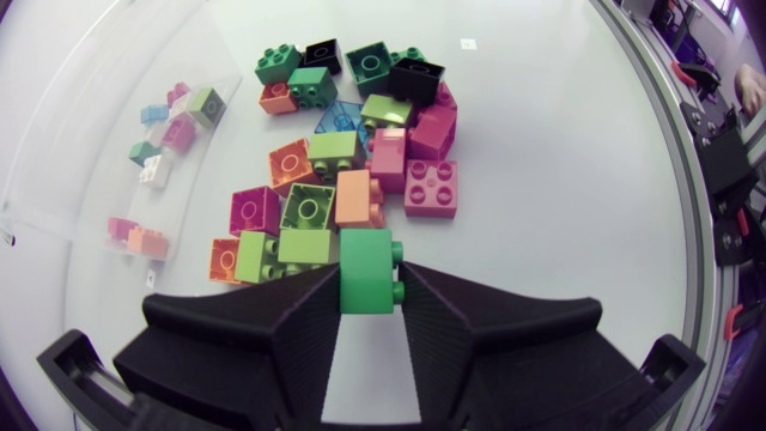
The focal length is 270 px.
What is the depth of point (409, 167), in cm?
16.4
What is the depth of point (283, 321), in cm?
4.2
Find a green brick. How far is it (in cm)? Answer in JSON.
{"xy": [366, 269], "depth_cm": 9.9}
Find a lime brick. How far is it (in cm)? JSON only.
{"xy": [304, 249], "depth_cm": 14.6}
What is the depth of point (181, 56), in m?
0.174
